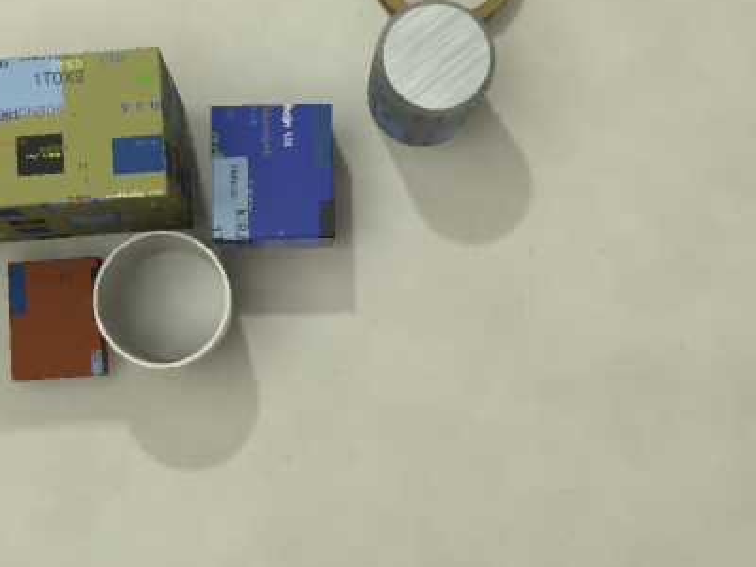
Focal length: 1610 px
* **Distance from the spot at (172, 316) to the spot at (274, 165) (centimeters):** 12
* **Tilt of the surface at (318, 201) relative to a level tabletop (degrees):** 0
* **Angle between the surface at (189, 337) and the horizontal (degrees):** 0
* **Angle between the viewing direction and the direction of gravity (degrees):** 4
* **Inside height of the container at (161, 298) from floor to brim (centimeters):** 9
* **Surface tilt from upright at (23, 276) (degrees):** 90
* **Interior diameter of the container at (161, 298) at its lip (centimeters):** 7
